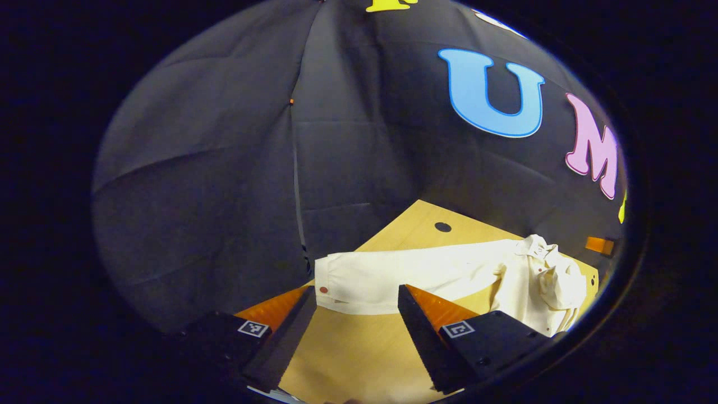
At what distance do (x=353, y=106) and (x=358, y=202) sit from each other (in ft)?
1.405

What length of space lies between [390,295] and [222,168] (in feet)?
1.868

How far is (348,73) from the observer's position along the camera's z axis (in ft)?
1.487

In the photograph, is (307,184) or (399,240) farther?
(307,184)

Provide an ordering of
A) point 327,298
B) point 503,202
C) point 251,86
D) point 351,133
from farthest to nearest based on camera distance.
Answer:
point 351,133
point 503,202
point 251,86
point 327,298

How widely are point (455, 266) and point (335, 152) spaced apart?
0.546 m

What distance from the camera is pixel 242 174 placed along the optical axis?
463 millimetres

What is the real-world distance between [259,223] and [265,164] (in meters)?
0.233

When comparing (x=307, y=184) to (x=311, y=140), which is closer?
(x=311, y=140)

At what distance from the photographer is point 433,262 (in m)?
0.362

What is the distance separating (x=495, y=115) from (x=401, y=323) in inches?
23.18

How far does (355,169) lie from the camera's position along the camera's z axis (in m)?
0.665

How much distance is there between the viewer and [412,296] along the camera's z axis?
0.119 metres

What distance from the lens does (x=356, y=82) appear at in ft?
1.565

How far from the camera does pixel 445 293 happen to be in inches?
10.94

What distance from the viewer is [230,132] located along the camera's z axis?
15.03 inches

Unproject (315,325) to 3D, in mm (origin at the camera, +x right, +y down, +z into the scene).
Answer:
(-70, 219, 224)

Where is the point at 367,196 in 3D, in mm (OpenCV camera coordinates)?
(37, -48, 738)

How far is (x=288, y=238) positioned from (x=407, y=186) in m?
0.518

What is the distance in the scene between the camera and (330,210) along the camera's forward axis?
2.337 feet

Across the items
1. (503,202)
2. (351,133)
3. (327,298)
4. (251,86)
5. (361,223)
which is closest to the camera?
(327,298)

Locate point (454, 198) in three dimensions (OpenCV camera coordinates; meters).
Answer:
(0.340, -0.030, 0.574)

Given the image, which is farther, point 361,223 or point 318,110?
point 361,223
